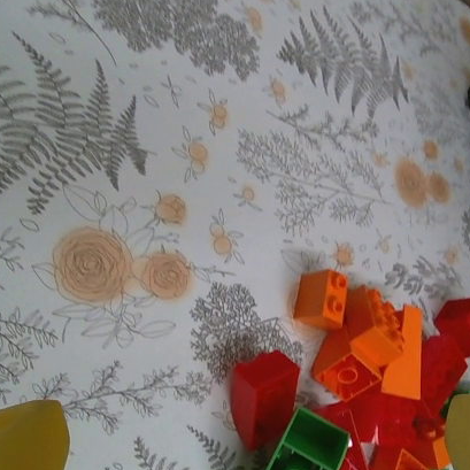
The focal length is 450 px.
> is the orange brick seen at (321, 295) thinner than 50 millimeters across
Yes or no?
yes
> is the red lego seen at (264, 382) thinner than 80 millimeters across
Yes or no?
yes
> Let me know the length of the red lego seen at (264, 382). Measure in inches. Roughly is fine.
approx. 2 inches
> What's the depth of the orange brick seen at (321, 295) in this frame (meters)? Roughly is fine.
approx. 0.29 meters
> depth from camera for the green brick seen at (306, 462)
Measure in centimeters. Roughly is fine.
approx. 23 centimeters
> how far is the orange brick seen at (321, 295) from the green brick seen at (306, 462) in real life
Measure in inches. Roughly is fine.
approx. 4 inches
